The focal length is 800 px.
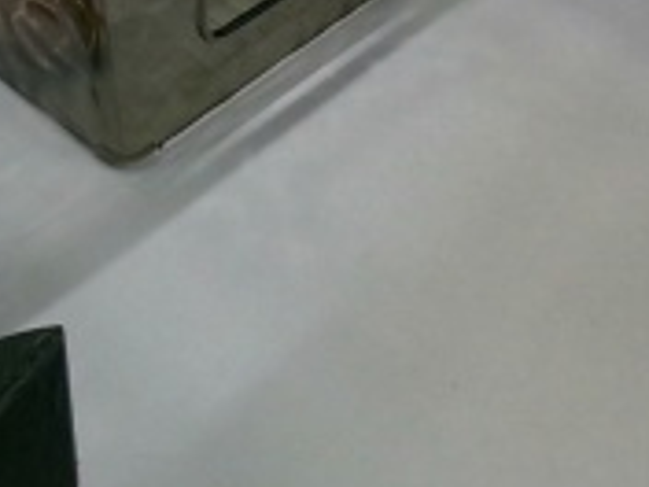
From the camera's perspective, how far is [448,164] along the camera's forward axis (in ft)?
0.892

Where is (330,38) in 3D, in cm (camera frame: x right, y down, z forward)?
(0.2, -7.4, 30.0)

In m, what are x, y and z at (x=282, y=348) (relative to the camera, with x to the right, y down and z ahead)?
(-0.012, 0.030, 0.223)

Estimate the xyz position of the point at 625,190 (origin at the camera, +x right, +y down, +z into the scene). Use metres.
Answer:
(0.102, -0.018, 0.276)

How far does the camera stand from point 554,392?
0.226 metres

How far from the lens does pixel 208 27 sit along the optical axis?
9.38 inches

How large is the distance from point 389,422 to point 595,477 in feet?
0.189

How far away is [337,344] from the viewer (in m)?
0.226

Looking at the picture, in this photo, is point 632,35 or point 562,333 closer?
point 562,333

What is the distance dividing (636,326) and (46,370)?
19.9 centimetres

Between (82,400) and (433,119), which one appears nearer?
(82,400)

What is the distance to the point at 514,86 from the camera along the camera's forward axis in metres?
0.299

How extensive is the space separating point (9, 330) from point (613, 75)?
233 millimetres

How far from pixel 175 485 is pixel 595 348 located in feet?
0.419

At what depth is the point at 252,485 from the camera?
198mm

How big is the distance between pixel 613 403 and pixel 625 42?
161mm

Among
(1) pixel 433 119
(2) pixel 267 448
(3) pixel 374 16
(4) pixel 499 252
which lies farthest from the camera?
(3) pixel 374 16

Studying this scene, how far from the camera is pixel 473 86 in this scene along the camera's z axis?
0.971 feet

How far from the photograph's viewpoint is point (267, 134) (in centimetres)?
26.9

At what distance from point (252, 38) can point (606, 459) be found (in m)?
0.166

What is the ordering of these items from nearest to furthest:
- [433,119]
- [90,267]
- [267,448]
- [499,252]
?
1. [267,448]
2. [90,267]
3. [499,252]
4. [433,119]

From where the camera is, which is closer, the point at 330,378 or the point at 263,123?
the point at 330,378

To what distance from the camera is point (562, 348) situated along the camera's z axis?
0.235m
